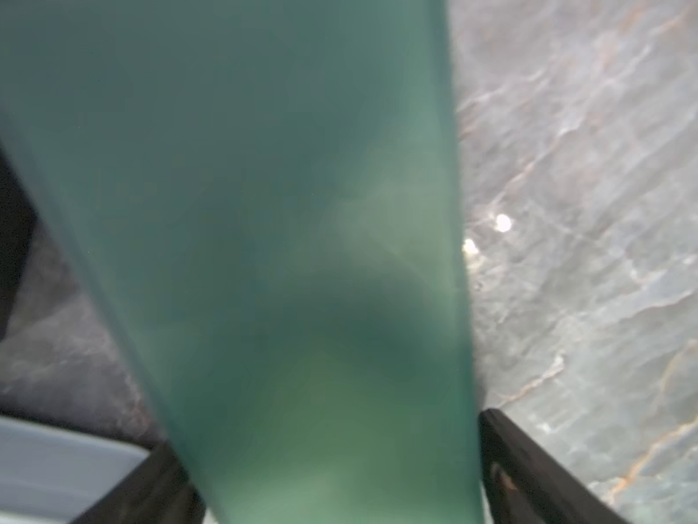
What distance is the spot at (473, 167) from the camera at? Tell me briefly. From the viewpoint of this photo, the spot at (473, 167) is 74 mm away.
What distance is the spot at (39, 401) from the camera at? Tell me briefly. From the viewpoint of this photo, the spot at (39, 401) is 92 mm away.
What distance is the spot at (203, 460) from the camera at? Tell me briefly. From the viewpoint of this photo, the spot at (203, 460) is 75 mm away.
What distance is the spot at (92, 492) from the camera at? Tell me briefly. From the viewpoint of this photo, the spot at (92, 492) is 85 mm away.
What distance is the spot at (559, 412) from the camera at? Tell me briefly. From the viewpoint of this photo, the spot at (559, 412) is 102 mm away.
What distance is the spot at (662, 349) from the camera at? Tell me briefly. From the viewpoint of this photo, the spot at (662, 349) is 95 mm away.
